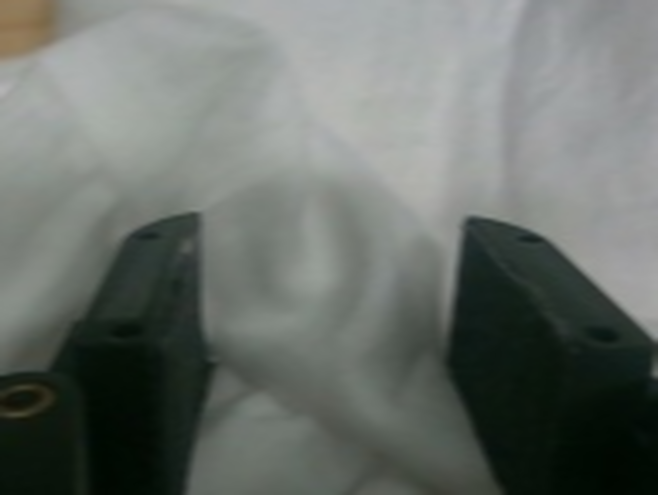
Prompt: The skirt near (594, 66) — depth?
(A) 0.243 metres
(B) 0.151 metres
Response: B

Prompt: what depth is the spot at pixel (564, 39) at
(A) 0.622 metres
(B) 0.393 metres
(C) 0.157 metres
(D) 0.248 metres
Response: C

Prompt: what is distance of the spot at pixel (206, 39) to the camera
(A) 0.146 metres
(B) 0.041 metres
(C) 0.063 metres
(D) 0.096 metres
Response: A

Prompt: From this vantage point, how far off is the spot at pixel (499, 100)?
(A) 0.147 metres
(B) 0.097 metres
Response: A

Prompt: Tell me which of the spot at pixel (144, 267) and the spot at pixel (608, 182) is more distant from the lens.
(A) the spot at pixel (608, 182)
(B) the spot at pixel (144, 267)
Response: A

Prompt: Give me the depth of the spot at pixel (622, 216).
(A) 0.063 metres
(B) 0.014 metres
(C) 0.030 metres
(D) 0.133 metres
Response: D

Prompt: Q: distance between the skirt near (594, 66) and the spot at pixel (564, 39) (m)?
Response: 0.010 metres.

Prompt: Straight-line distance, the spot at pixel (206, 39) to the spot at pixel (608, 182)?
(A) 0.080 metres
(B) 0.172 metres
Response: A

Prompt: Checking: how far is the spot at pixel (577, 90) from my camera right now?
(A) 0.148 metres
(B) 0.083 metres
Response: A

